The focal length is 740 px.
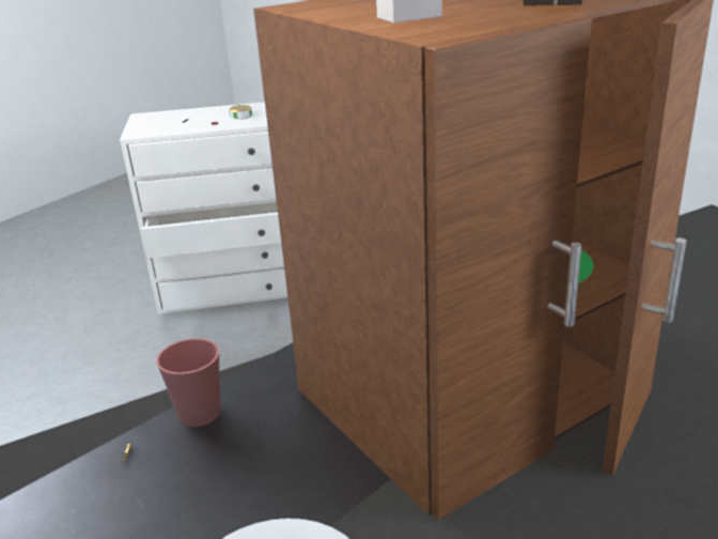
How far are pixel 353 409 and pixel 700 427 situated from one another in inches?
18.91

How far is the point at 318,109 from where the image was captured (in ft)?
2.675

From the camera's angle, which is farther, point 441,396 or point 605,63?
point 605,63

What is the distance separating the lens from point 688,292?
1.319 meters

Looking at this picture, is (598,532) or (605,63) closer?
(598,532)

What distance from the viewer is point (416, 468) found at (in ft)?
2.909

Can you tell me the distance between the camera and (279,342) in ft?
8.795

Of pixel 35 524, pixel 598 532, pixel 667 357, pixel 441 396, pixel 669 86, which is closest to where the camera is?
pixel 669 86

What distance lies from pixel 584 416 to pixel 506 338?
0.282 metres

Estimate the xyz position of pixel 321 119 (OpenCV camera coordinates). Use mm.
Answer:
(-42, -166, 818)

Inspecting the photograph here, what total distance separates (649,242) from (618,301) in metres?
0.292

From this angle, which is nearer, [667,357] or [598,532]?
[598,532]

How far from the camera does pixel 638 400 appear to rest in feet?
3.238

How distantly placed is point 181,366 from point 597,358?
0.636 metres

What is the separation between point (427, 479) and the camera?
2.853 feet

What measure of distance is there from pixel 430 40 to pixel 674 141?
1.050 feet

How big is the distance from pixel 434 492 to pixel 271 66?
0.541 meters

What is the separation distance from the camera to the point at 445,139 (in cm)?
66.8

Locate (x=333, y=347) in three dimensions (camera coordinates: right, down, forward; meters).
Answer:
(-0.033, 0.103, 0.977)

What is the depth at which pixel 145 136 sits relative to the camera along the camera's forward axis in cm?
260.0

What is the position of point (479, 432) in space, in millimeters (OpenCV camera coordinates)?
(142, 193, 867)

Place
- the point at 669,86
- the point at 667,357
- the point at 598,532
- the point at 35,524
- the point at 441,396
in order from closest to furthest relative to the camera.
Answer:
the point at 669,86
the point at 441,396
the point at 598,532
the point at 35,524
the point at 667,357

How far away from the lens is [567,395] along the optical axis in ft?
3.526
